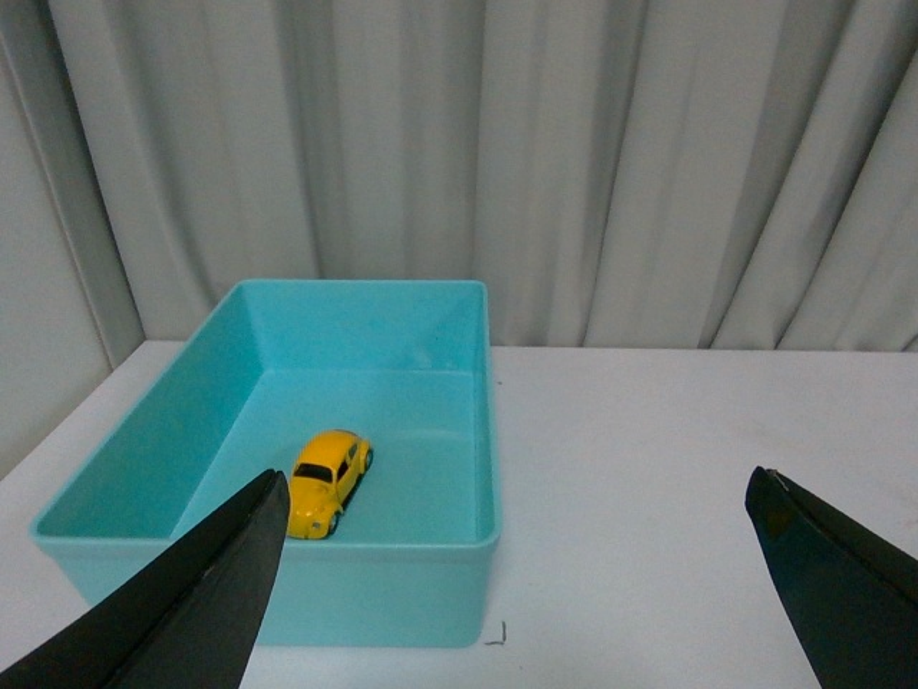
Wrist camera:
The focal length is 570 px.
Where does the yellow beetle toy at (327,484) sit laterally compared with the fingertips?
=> left 9.7 cm
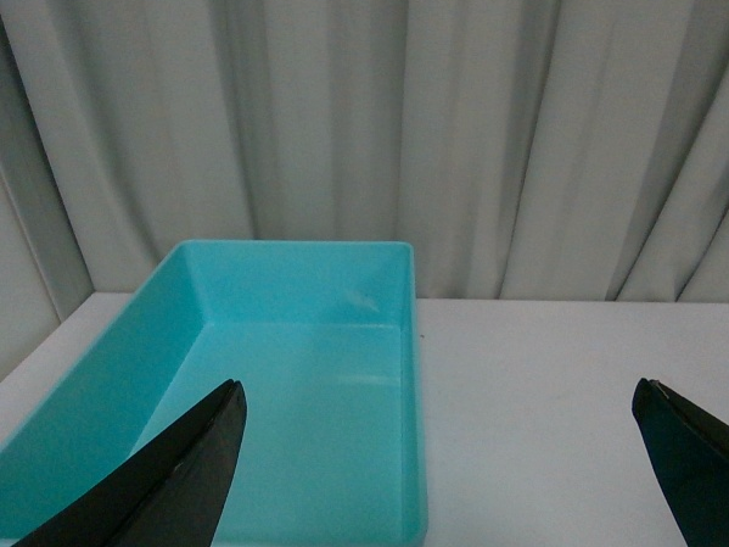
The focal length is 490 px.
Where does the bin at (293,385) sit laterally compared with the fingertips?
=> left 9.8 cm
